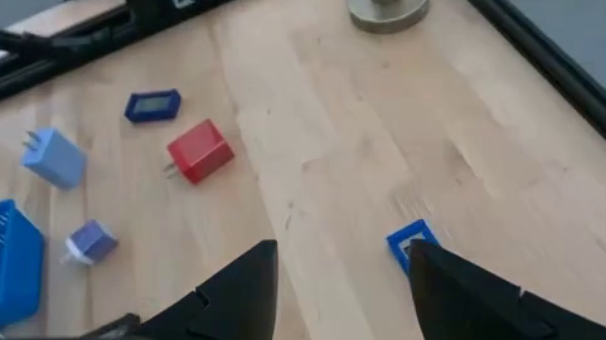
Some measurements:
To grasp the red block at pixel (202,153), the gripper must open about 0.055 metres.
The depth of the red block at pixel (202,153) is 0.416 metres.
